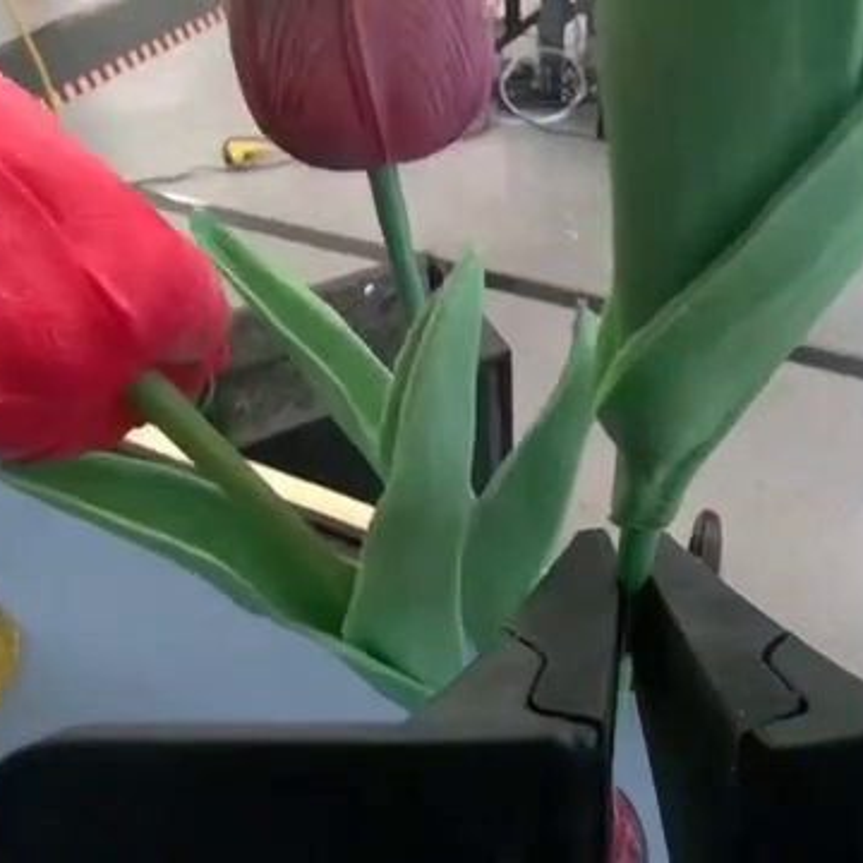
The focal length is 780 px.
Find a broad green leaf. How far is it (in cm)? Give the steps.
Location: (344, 370)
Edge pixels: (286, 345), (333, 309)
Apparent span = sqrt((333 - 286)**2 + (345 - 309)**2) = 59 px
Real span ~ 1.1 cm
Distance from the camera = focal length * real span / apparent span = 780 * 1.1 / 59 = 14.5 cm
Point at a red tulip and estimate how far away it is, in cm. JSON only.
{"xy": [25, 288], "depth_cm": 7.5}
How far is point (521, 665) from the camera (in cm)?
6.7
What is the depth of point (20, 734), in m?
0.34
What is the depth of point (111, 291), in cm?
7.8
